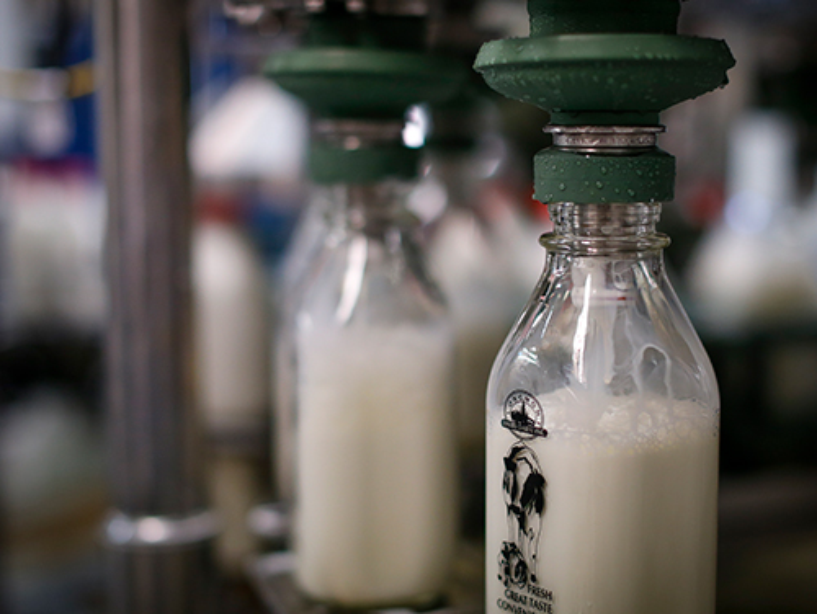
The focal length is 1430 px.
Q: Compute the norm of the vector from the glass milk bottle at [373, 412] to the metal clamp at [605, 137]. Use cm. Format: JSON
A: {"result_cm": 22.6}
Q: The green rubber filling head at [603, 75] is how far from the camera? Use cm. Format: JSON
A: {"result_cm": 56.7}
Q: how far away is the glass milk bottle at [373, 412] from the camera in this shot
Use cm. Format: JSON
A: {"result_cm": 75.3}
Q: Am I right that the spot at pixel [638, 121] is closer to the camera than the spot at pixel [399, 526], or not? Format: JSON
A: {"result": true}
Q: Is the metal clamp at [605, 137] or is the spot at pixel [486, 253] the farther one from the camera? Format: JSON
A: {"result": "spot at pixel [486, 253]"}
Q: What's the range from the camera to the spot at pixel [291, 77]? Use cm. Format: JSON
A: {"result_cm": 71.8}
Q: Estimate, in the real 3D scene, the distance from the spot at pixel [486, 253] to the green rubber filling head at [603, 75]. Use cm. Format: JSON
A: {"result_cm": 49.0}
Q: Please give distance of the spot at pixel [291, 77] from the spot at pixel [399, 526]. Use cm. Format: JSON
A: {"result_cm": 24.2}
